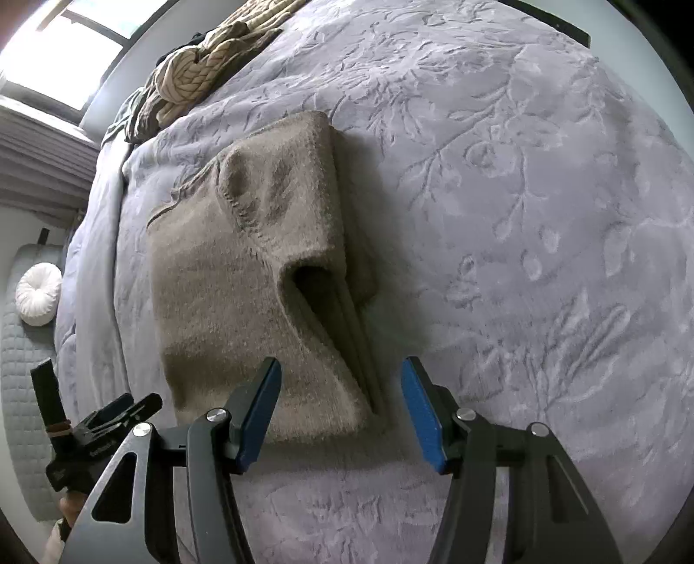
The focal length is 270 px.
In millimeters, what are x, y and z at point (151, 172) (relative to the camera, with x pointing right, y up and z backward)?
(-371, 243, -385)

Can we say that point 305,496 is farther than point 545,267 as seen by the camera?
Yes

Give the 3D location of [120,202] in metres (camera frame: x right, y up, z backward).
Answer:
(-0.576, 0.248, -0.489)

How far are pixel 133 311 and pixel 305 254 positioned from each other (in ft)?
1.252

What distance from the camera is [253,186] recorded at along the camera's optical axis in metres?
0.205

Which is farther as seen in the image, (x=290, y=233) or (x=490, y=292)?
(x=290, y=233)

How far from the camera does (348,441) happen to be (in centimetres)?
15.9

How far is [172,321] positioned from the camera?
0.225 metres

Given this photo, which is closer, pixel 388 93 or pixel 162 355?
pixel 388 93

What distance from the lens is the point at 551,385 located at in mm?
105

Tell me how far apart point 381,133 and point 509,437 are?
0.684 feet

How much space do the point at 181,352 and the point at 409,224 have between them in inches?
8.84

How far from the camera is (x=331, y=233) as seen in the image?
6.14 inches

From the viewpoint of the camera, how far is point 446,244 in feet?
0.495

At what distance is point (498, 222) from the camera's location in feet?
0.441

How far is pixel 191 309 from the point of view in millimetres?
217

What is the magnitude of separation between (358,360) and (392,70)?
0.247m
